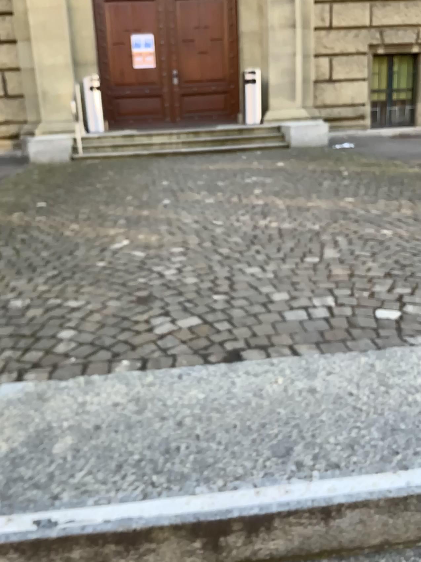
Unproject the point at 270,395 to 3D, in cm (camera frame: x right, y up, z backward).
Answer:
(18, -35, -164)

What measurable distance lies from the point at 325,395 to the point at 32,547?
89 cm

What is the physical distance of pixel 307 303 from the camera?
7.69ft

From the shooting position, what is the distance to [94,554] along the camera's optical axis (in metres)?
1.18

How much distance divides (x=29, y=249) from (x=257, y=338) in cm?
210

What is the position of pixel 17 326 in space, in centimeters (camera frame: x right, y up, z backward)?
(-82, -19, -227)

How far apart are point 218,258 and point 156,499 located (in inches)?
77.3

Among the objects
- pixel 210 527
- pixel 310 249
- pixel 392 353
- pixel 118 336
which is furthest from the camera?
pixel 310 249

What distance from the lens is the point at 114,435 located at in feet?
4.80

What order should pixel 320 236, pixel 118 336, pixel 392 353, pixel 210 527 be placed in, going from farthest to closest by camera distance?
pixel 320 236 > pixel 118 336 > pixel 392 353 > pixel 210 527

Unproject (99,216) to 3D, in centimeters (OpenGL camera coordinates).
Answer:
(-91, 53, -436)

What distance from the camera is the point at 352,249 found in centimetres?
313

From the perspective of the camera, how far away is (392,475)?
126cm

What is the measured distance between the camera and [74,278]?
2.86m

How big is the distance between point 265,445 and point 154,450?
0.29 meters

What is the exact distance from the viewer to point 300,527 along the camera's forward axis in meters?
1.22

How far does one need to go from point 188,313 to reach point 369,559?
1258 mm

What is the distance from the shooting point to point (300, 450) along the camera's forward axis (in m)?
1.37

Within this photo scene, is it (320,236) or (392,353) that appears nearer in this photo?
(392,353)

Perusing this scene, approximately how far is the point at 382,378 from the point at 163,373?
0.70 meters

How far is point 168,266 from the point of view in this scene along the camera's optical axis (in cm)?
298

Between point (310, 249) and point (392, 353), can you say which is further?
point (310, 249)
